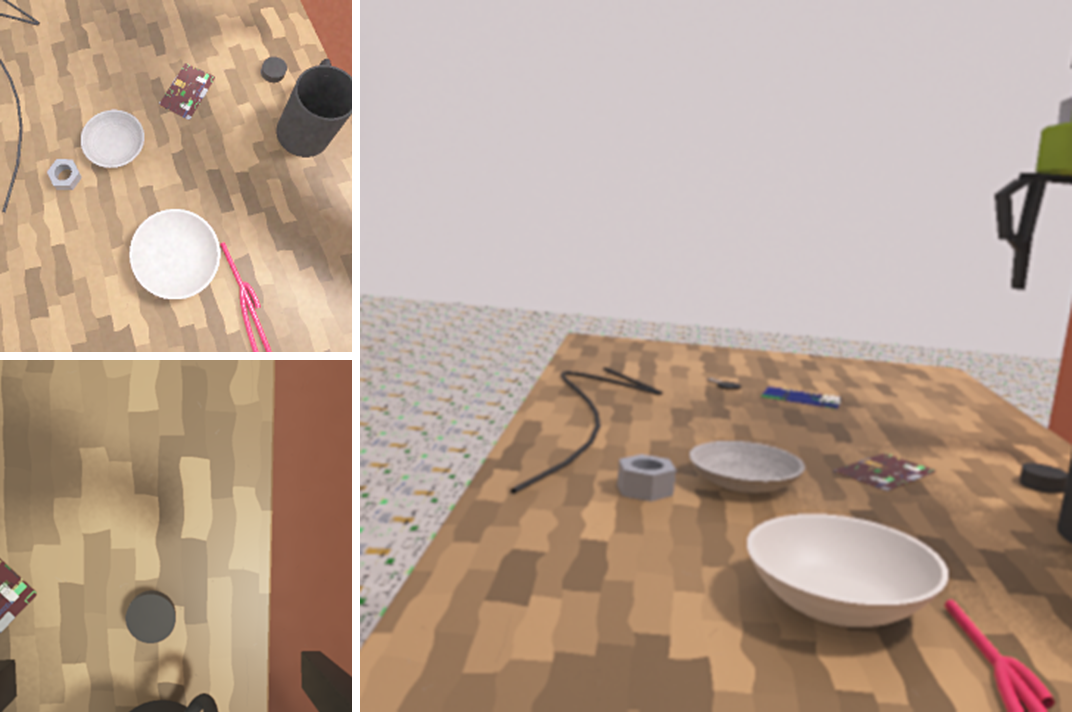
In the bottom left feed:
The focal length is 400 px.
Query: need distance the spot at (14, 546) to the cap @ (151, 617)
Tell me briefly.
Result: About 11.9 centimetres apart.
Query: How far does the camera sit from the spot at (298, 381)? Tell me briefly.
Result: I'd say 73.3 centimetres.
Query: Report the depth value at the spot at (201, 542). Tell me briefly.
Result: 31.0 centimetres or so.
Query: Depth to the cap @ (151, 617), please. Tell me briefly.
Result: Somewhere near 29.9 centimetres.
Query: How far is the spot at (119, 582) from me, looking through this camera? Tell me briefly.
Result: It's roughly 31.2 centimetres from the lens.
